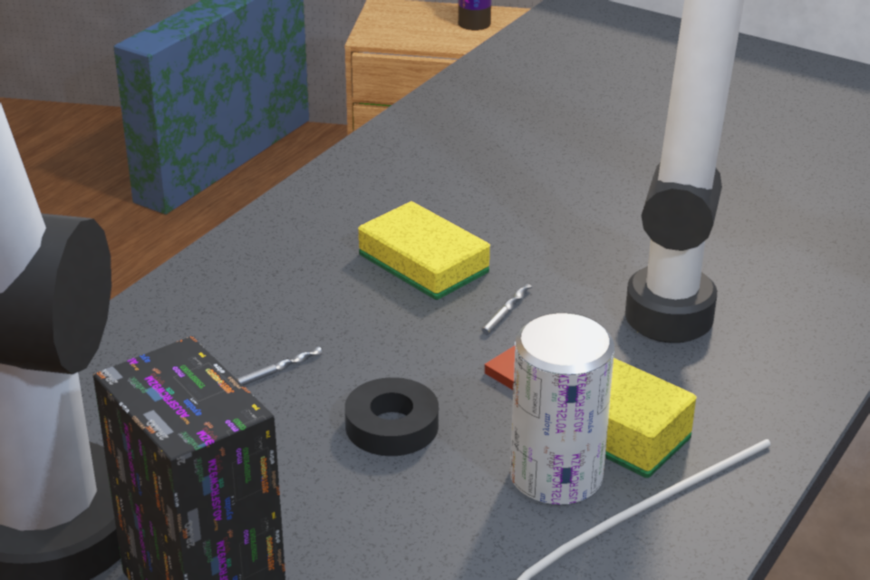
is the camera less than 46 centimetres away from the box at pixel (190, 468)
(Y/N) N
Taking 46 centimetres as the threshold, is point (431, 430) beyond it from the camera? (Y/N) Y
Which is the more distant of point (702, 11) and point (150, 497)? point (702, 11)
